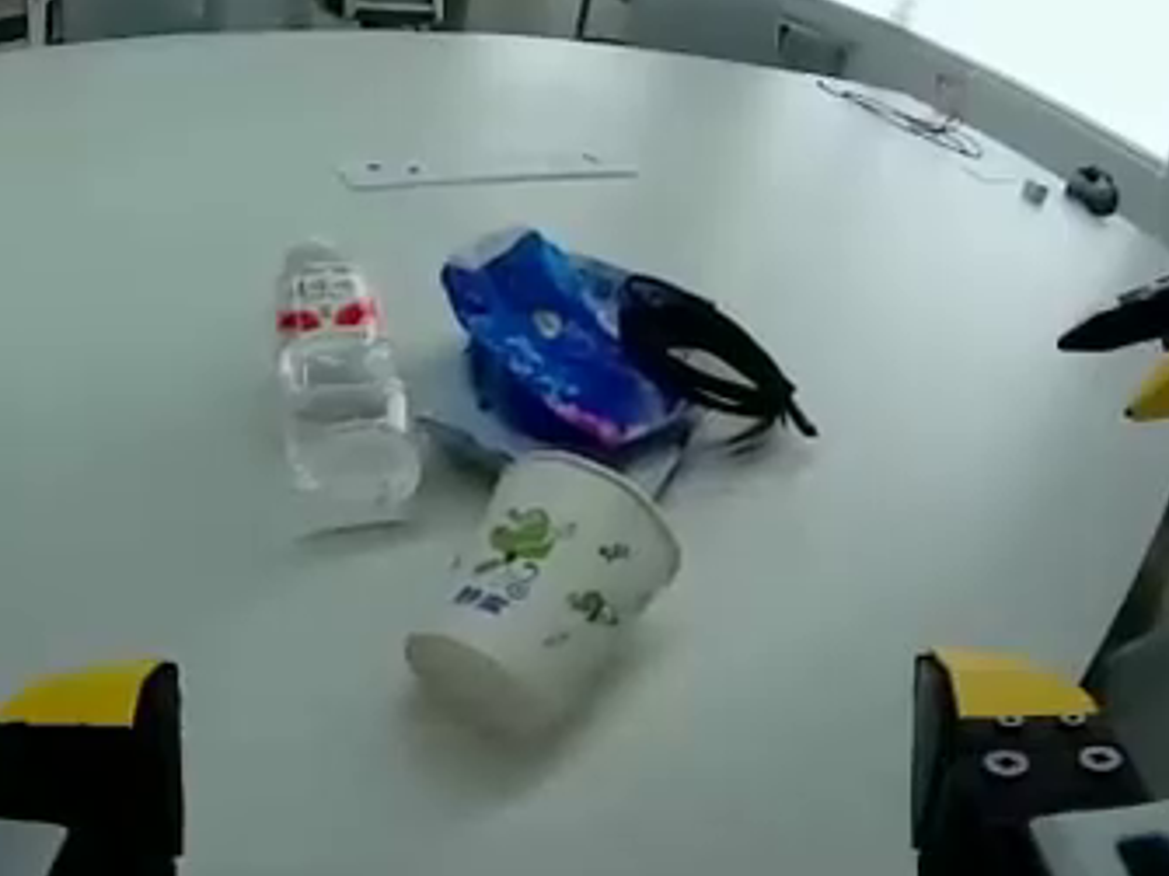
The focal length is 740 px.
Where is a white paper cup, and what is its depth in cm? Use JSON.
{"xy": [570, 560], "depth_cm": 22.5}
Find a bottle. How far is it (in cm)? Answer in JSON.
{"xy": [343, 406], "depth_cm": 28.9}
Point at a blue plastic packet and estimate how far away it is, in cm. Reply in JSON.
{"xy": [539, 308], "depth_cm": 39.0}
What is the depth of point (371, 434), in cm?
28.9
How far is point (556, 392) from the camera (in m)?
0.348
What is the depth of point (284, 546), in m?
0.272
